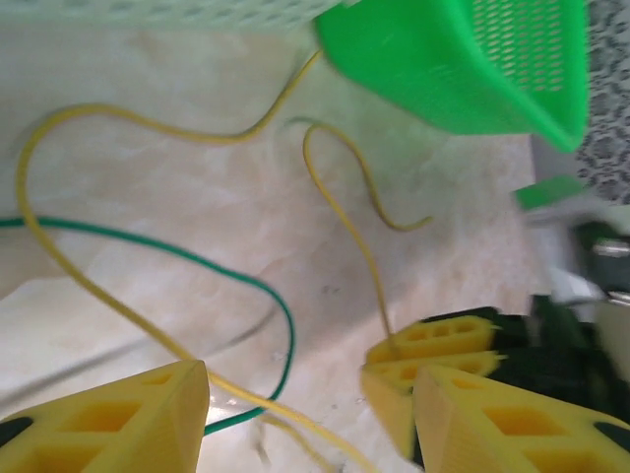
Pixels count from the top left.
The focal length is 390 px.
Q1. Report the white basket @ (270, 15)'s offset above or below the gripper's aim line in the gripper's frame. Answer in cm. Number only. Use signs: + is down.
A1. -8.7

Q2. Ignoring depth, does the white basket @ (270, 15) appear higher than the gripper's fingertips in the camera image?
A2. yes

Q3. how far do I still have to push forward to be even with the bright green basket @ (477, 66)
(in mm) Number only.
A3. 124

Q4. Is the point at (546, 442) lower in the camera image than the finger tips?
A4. yes

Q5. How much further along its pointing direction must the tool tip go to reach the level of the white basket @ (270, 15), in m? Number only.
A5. 0.140

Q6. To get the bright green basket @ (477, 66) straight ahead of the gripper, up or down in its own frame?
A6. up

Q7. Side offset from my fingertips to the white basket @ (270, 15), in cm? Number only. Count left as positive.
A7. +2.0

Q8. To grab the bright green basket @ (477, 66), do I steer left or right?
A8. right

